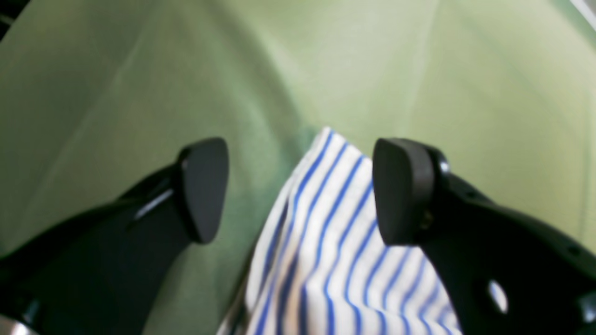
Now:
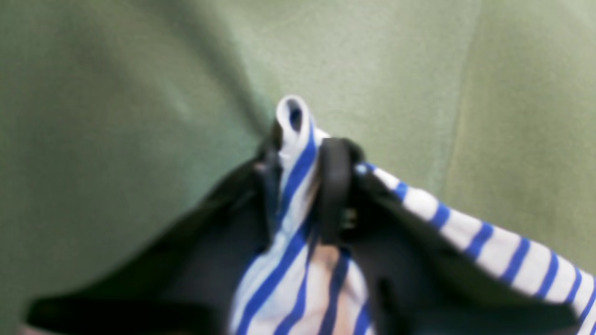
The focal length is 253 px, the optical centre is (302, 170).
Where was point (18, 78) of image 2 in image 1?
[157, 86]
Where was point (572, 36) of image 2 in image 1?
[468, 106]
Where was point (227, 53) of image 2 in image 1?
[286, 90]
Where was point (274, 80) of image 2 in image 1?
[311, 109]
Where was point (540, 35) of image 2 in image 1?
[452, 103]
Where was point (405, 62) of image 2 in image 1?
[382, 109]
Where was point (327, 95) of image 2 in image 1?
[339, 121]
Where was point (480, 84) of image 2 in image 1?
[419, 126]
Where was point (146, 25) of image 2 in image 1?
[239, 66]
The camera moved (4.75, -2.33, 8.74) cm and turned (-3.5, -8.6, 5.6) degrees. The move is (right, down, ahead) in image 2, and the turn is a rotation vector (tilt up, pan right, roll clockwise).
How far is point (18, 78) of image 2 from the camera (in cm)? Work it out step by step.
Match in image 1: (157, 86)
Lens distortion: too large to triangulate
Depth by eye ≈ 11.8 cm
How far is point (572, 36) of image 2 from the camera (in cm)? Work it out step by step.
Match in image 1: (468, 106)
Lens distortion: too large to triangulate
Depth by eye ≈ 13.7 cm
